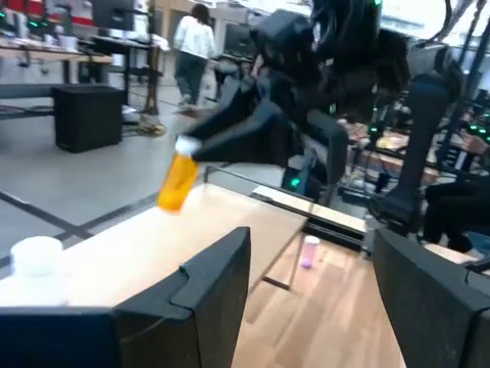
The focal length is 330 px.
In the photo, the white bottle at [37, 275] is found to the left of the gripper.
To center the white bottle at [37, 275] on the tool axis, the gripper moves 20.9 cm left and 9.9 cm down.
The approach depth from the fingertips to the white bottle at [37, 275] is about 12.2 cm.
